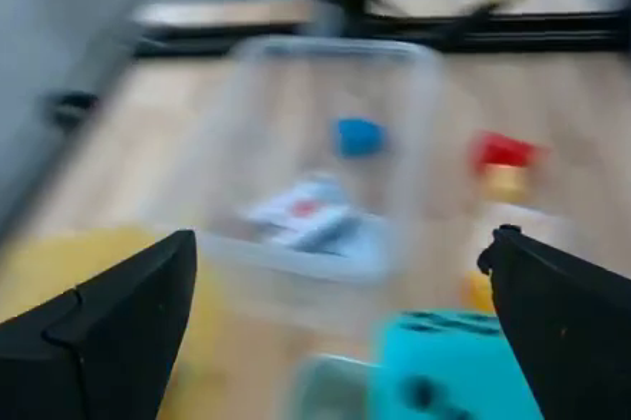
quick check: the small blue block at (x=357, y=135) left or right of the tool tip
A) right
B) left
A) right
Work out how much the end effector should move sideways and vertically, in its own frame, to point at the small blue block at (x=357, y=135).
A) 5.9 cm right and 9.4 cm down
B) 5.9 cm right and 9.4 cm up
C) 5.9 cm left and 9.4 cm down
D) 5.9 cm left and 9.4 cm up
A) 5.9 cm right and 9.4 cm down
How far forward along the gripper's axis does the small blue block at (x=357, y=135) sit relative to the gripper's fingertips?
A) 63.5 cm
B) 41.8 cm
B) 41.8 cm
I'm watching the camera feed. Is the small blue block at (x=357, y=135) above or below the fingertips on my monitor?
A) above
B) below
A) above
